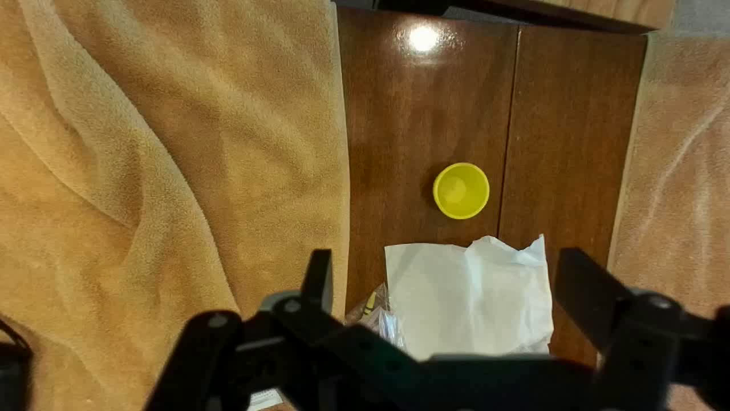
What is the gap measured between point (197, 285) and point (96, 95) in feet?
0.689

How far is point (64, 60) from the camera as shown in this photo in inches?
15.50

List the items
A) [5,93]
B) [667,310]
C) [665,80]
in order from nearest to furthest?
[667,310]
[5,93]
[665,80]

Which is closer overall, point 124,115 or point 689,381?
point 689,381

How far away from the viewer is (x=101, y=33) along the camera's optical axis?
0.410 metres

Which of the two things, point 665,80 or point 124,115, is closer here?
point 124,115

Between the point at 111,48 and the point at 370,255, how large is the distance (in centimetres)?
33.6

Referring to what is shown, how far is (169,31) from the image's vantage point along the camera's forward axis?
0.417 meters

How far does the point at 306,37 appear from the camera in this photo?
42.7cm

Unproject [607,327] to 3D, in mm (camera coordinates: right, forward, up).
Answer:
(73, 127, -36)

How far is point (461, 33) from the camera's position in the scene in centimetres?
43.9

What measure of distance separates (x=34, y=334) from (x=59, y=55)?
0.286 m

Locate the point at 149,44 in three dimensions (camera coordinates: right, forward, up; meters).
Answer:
(-0.218, 0.417, 0.163)

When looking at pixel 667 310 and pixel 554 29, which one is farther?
pixel 554 29

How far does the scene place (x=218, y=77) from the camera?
0.427m

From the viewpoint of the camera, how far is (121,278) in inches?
17.00

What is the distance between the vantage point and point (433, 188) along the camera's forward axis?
1.462ft

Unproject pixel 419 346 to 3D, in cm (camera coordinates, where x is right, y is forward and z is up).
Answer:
(6.0, 48.5, -15.9)

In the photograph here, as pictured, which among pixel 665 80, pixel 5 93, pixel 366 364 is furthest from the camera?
pixel 665 80

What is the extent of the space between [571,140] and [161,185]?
0.437 m

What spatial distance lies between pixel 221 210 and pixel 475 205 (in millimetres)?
273

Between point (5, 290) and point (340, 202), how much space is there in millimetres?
347

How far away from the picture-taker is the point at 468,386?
84 millimetres
